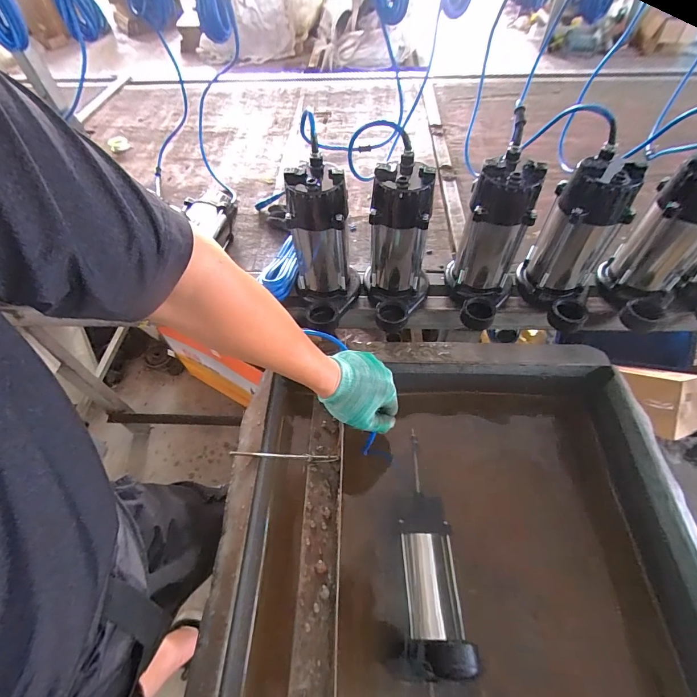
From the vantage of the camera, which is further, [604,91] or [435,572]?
[604,91]

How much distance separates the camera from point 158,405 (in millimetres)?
1371

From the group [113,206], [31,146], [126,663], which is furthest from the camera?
[126,663]

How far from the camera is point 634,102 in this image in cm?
96.3

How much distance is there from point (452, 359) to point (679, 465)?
115.5 cm

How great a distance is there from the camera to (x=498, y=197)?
51.3cm

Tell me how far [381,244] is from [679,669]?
694mm

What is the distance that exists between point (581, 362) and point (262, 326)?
20.48 inches

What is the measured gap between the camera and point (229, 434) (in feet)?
4.371

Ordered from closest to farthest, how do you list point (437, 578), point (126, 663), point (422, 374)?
point (126, 663), point (437, 578), point (422, 374)

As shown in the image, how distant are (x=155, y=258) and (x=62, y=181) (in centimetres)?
6.7

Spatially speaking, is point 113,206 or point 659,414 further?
point 659,414

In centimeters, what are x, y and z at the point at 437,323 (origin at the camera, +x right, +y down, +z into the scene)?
(16.7, -4.7, 69.4)

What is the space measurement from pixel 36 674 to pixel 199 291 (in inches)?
11.34

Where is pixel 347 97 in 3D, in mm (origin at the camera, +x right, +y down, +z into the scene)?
(-5, -795, 1171)

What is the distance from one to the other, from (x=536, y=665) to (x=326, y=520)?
0.349m

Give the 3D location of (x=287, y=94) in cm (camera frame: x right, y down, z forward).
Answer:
(-19.7, -82.6, 120.2)

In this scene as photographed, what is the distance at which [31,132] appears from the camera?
192 mm

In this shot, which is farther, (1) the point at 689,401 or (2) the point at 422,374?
(1) the point at 689,401

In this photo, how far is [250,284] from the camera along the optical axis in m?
0.333

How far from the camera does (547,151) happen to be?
100.0 centimetres

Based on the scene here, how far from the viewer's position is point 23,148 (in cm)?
18.5

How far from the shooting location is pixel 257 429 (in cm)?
54.4
